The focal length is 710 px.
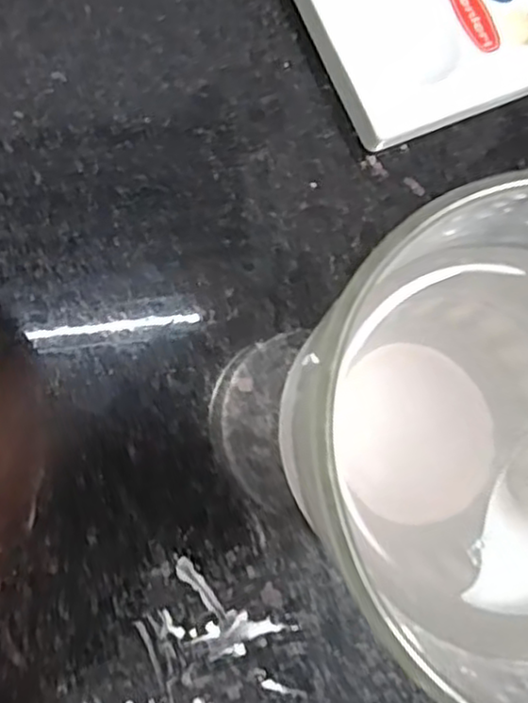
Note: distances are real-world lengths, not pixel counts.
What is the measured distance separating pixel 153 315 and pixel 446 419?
7.2 cm

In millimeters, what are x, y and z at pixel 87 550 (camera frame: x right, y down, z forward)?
(-41, 45, 170)

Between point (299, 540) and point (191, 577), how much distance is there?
0.026 m

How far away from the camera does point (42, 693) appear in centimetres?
16.7

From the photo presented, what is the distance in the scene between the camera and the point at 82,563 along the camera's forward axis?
0.558 ft

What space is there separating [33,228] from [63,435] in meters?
0.052

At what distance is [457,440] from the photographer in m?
0.159

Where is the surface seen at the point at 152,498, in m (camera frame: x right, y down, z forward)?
(-0.027, 0.033, 0.173)

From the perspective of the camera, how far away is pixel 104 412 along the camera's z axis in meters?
0.174

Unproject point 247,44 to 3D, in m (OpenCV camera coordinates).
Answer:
(-0.004, -0.084, 0.185)

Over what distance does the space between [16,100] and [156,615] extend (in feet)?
0.431

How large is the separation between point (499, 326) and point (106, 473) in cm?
9.4

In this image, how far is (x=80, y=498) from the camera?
0.171 metres

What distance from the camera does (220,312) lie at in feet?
0.587

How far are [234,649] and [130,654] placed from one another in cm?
2.3

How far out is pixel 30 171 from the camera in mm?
176

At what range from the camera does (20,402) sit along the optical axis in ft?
0.561

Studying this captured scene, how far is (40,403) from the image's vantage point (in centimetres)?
17.1
